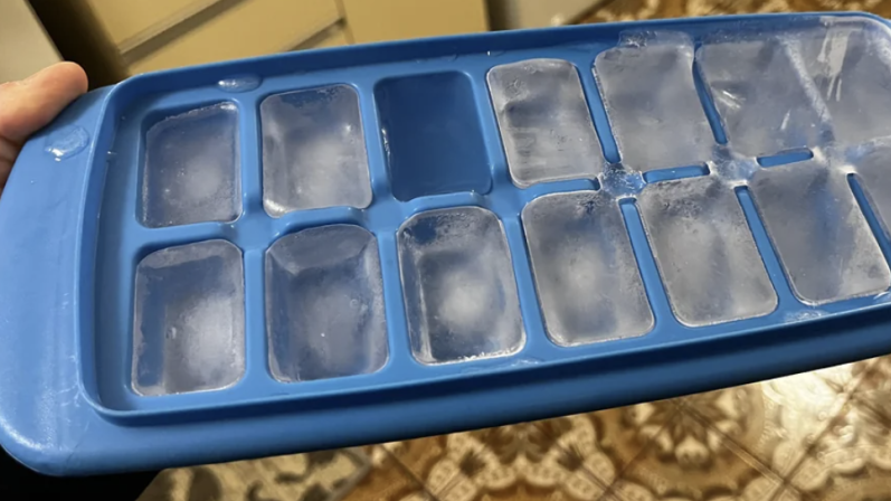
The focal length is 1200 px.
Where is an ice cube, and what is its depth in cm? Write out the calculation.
Location: (324, 304)
Edge pixels: (323, 378), (326, 226)
Apparent size = √((326 − 323)² + (378 − 226)²) = 152 px
Actual size ≈ 4.1 cm
Distance = focal length × actual size ÷ apparent size = 1200 × 4.1 ÷ 152 = 32.4 cm
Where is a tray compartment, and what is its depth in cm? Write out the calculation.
Location: (189, 319)
Edge pixels: (176, 393), (201, 242)
Apparent size = √((201 − 176)² + (393 − 242)²) = 153 px
Actual size ≈ 4.0 cm
Distance = focal length × actual size ÷ apparent size = 1200 × 4.0 ÷ 153 = 31.4 cm
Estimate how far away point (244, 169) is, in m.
0.331
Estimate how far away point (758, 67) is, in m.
0.361
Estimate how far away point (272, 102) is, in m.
0.345
